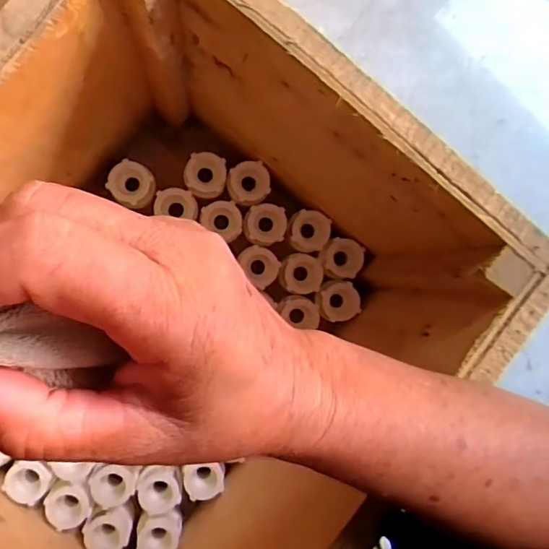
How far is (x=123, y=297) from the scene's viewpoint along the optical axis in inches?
4.91

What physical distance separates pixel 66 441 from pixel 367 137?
0.712ft

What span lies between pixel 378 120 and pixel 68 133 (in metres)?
0.223

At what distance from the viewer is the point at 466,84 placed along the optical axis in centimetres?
58.4

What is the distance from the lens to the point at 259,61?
0.983ft

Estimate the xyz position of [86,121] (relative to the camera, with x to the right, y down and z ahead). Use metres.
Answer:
(-0.137, -0.111, 0.379)

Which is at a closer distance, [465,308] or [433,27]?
[465,308]

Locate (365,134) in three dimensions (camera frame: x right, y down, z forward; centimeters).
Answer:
(5.0, -7.7, 28.4)

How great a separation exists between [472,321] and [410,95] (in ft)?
1.177

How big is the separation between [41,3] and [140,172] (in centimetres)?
21.7

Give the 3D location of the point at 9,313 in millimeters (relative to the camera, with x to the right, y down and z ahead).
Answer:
(-71, 10, 138)

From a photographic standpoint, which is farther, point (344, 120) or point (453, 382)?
point (344, 120)

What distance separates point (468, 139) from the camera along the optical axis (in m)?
0.597

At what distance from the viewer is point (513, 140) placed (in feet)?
1.972

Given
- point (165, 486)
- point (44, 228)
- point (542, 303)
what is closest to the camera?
point (44, 228)

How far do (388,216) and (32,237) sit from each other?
35.0cm

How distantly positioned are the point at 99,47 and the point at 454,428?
0.288 metres

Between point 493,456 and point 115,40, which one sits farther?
point 115,40

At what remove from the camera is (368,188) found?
364 millimetres

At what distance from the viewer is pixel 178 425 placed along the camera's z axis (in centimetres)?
15.0

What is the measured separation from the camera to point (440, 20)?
571 millimetres

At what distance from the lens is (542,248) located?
11.57 inches

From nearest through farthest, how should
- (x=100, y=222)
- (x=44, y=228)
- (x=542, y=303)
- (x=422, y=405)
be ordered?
(x=44, y=228) → (x=100, y=222) → (x=422, y=405) → (x=542, y=303)
